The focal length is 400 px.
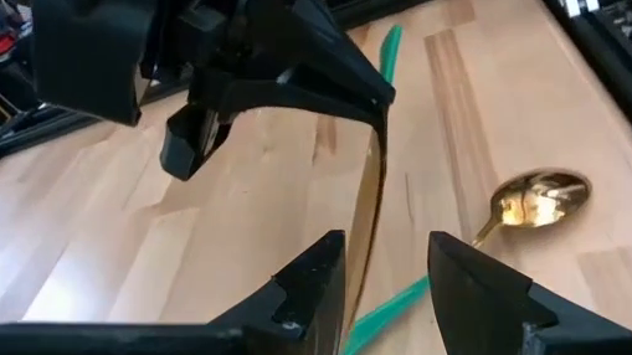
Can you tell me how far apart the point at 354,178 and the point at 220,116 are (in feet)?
0.32

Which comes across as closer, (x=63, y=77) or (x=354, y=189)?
(x=63, y=77)

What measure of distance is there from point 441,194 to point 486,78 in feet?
0.34

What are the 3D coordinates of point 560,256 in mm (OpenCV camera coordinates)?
(107, 34, 169)

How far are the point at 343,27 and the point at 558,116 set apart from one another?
242mm

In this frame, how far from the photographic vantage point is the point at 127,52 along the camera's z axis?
5.35 inches

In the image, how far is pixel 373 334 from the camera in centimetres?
17.6

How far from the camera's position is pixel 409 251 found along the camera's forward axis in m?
0.20

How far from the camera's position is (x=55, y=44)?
13.4 cm

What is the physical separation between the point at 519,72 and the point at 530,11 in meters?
0.08

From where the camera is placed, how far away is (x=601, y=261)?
16.0 centimetres

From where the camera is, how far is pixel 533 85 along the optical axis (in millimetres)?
246

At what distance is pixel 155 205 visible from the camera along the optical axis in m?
0.34

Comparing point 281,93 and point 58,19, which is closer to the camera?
point 58,19

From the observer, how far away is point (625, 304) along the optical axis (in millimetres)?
146

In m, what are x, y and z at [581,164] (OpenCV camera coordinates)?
(0.134, -0.007, 0.194)

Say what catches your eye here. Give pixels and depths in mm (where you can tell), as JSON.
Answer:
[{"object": "gold spoon", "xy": [539, 196], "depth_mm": 183}, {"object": "knife", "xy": [371, 189]}]

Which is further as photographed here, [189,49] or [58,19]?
[189,49]
